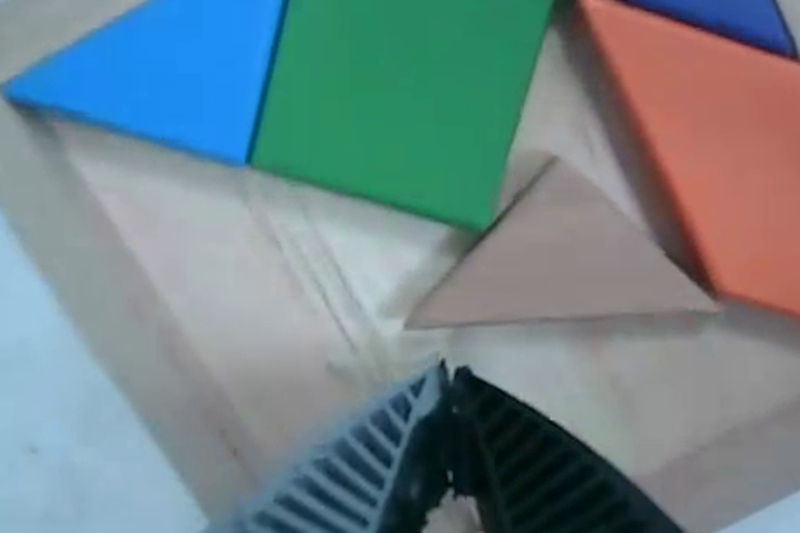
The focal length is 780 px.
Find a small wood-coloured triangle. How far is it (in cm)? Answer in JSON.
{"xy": [564, 263], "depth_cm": 11.7}
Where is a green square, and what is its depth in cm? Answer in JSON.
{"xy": [400, 72], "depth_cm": 11.1}
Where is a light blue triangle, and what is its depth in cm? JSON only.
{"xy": [184, 52], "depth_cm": 11.0}
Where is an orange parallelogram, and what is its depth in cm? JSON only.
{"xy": [747, 169], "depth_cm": 11.6}
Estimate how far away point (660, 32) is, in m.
0.111
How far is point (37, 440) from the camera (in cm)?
13.1
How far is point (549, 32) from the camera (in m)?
0.119
